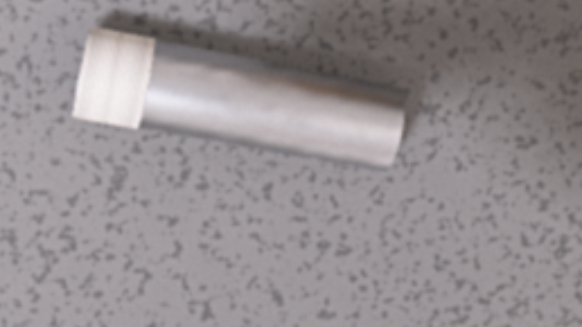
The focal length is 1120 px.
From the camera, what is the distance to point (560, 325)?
0.267 m

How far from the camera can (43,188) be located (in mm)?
240

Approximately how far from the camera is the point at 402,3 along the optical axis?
236 mm

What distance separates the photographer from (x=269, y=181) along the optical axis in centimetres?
24.6

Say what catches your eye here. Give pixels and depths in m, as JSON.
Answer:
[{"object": "battery", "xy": [237, 100], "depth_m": 0.220}]

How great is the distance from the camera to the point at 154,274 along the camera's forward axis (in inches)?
9.85
